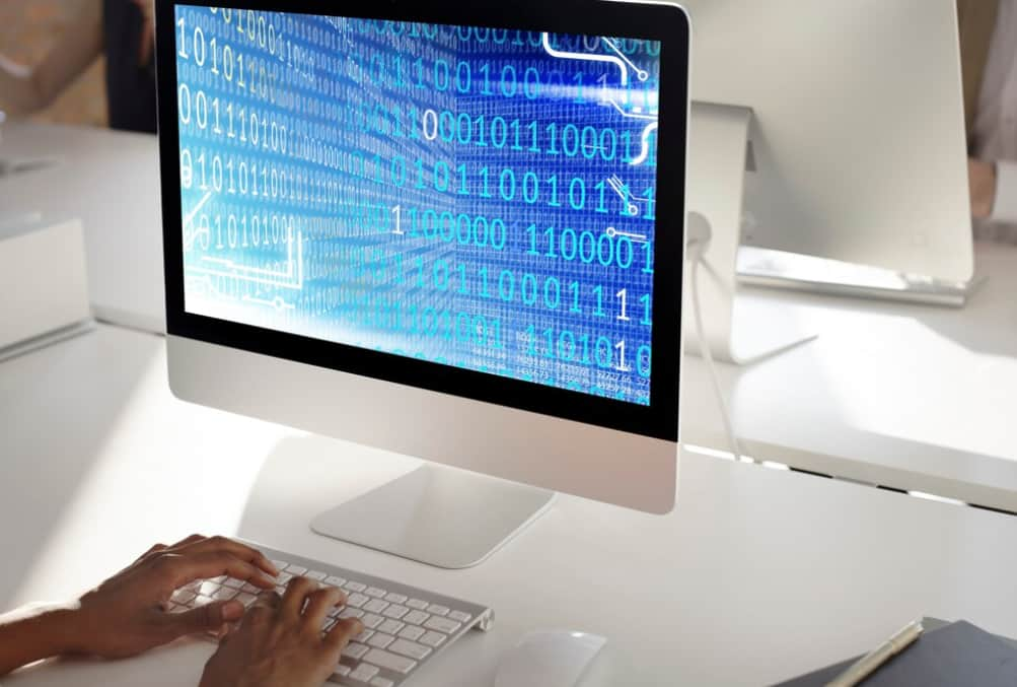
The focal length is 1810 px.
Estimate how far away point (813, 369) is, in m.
2.032
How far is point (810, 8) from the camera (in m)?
1.834
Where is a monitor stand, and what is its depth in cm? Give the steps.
Location: (722, 215)
Edge pixels: (708, 102), (746, 363)
Size in the image = √((746 − 708)² + (363 − 102)²) = 264 px
Actual size ≈ 29.3 cm
Distance = focal length × actual size ÷ size in the image = 1810 × 29.3 ÷ 264 = 200.9 cm
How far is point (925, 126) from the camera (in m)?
1.860
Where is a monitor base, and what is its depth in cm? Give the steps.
Location: (437, 516)
Edge pixels: (311, 526), (550, 504)
Size in the image = √((550 − 311)² + (526 − 504)²) = 240 px
Actual size ≈ 22.1 cm
Distance = focal length × actual size ÷ size in the image = 1810 × 22.1 ÷ 240 = 166.7 cm
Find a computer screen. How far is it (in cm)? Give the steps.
Location: (423, 189)
Edge pixels: (179, 127), (679, 266)
Size in the image = √((679 − 179)² + (266 − 127)²) = 519 px
Actual size ≈ 44.7 cm
Distance = focal length × actual size ÷ size in the image = 1810 × 44.7 ÷ 519 = 155.9 cm
